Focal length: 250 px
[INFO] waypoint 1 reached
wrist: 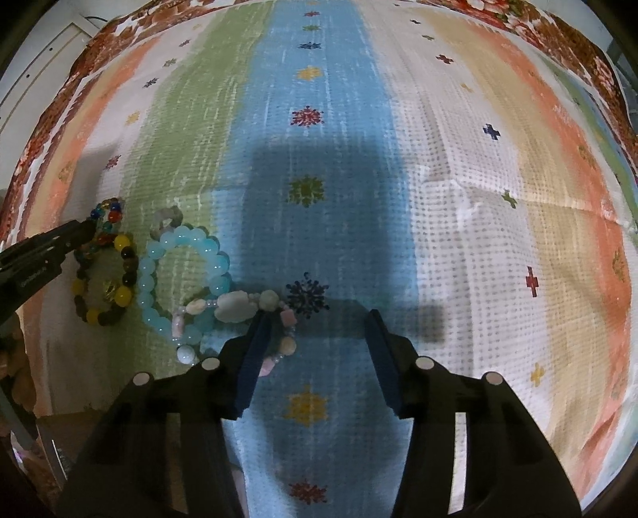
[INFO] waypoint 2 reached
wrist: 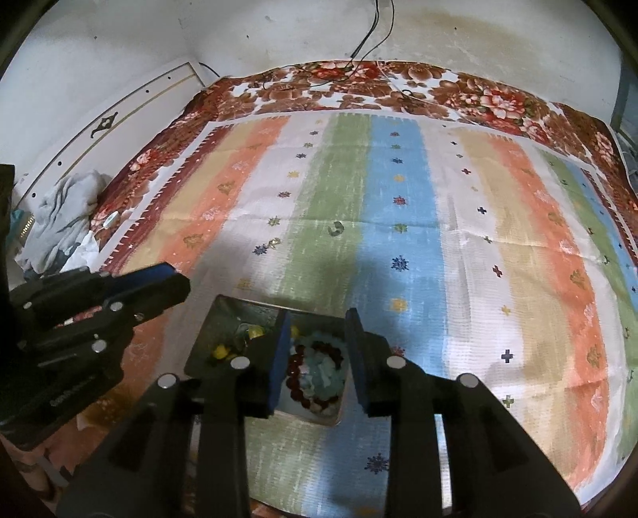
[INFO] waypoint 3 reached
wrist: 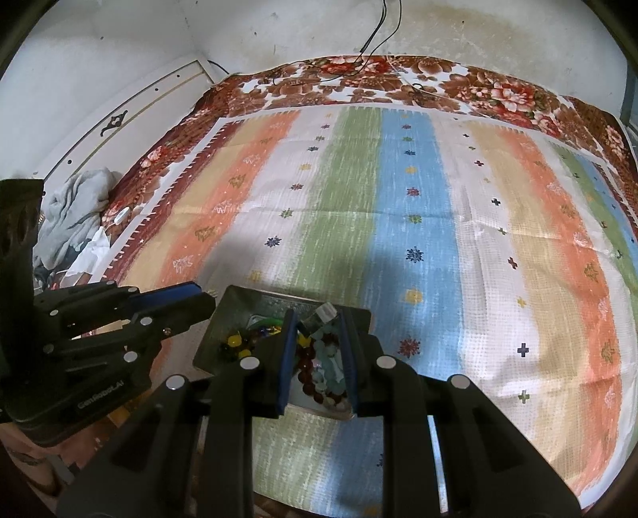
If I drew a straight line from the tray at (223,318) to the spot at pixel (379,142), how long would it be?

About 0.431 metres.

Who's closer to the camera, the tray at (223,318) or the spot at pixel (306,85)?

Pretty sure it's the tray at (223,318).

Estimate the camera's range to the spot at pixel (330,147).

Close to 0.466 metres.

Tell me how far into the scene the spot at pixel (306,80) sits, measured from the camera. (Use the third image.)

Roughly 0.742 metres.

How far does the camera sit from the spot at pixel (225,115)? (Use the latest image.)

Maybe 0.716 metres.

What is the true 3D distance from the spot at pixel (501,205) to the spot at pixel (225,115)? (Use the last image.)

That's roughly 0.858 metres.

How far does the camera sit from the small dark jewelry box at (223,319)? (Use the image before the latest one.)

Roughly 0.241 metres.

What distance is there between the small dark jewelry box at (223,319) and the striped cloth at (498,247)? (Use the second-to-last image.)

I'd say 0.380 metres.

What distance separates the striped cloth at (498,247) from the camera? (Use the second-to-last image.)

0.292 metres, roughly.

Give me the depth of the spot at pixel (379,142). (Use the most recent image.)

It's about 0.451 metres away.

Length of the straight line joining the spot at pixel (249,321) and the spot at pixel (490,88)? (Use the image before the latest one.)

~1.009 metres

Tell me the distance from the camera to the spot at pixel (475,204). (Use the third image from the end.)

About 0.127 metres from the camera.

